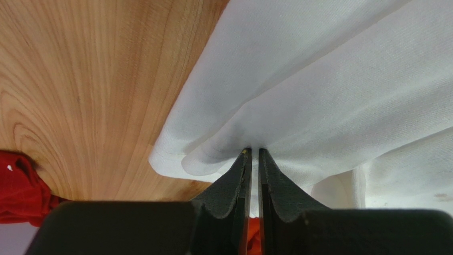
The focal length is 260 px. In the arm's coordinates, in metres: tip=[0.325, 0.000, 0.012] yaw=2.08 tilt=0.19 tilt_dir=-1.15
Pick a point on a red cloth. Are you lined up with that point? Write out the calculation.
Red cloth: pixel (26, 201)
Spot straight below the gripper: (256, 151)
Offset right in the picture ~ -0.241 m
Offset up in the picture ~ -0.131 m
Picture right, in the arm's axes = (cos(yaw), sin(yaw)) = (cos(2.08), sin(2.08)) = (-0.487, 0.873)
Picture up, in the arm's axes = (-sin(yaw), cos(yaw)) = (-0.873, -0.487)
Move = offset right * picture right + offset up * picture up = -0.241 * (-0.487, 0.873) + (-0.131) * (-0.873, -0.487) = (0.232, -0.147) m
New position = tip + move = (0.325, 0.000) + (0.232, -0.147) = (0.557, -0.147) m
Length of the move = sqrt(0.232**2 + (-0.147)**2) = 0.275 m
Lined up (within 0.02 m)? 0.275 >= 0.02, so no
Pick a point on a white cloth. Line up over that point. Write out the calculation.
White cloth: pixel (350, 75)
Spot straight below the gripper: (256, 151)
Offset right in the picture ~ 0.036 m
Offset up in the picture ~ 0.064 m
Picture right, in the arm's axes = (cos(yaw), sin(yaw)) = (cos(2.08), sin(2.08)) = (-0.487, 0.873)
Picture up, in the arm's axes = (-sin(yaw), cos(yaw)) = (-0.873, -0.487)
Move = offset right * picture right + offset up * picture up = 0.036 * (-0.487, 0.873) + 0.064 * (-0.873, -0.487) = (-0.073, 0.000) m
New position = tip + move = (0.325, 0.000) + (-0.073, 0.000) = (0.252, 0.000) m
Length of the move = sqrt((-0.073)**2 + 0.000**2) = 0.073 m
Lined up before moving (within 0.02 m)? 0.073 >= 0.02, so no
